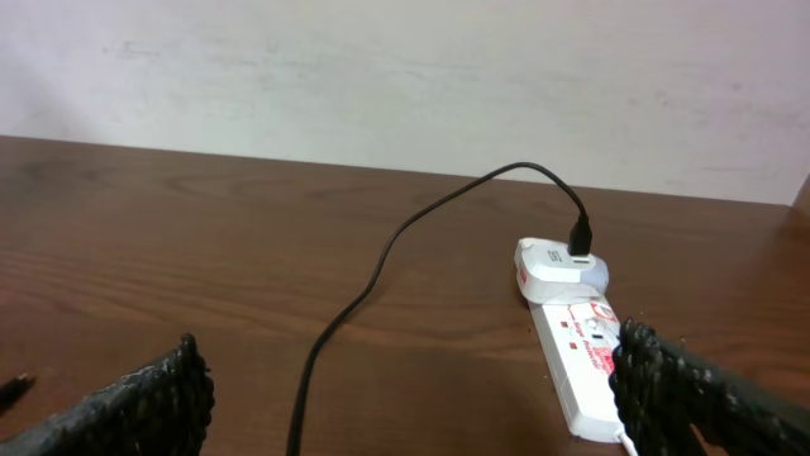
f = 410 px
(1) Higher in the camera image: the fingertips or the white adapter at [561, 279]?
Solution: The white adapter at [561, 279].
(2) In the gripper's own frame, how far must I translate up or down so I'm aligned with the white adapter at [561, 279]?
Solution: 102 millimetres down.
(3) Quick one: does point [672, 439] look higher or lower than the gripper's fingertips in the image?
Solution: Lower.
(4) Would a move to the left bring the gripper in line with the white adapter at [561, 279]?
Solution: Nope
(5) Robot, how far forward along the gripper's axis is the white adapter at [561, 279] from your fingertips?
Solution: 208 millimetres forward.
